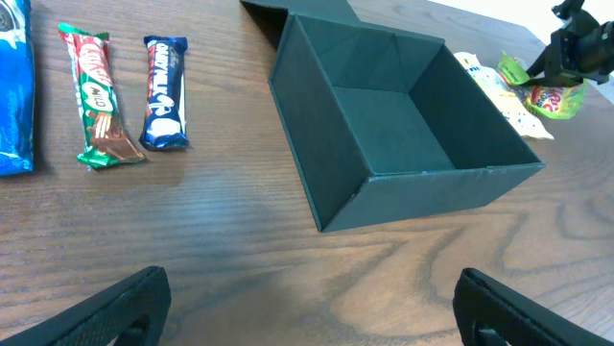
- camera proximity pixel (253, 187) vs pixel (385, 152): pixel (253, 187)
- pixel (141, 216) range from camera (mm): 207
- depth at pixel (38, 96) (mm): 232
